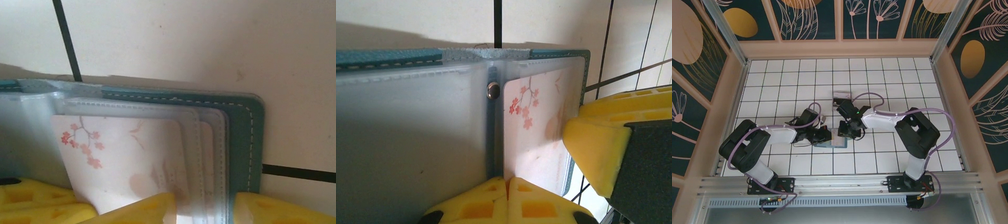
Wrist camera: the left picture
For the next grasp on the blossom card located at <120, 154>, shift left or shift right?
Confirmed: left.
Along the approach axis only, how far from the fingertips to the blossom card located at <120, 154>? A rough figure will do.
About 8 millimeters along the axis.
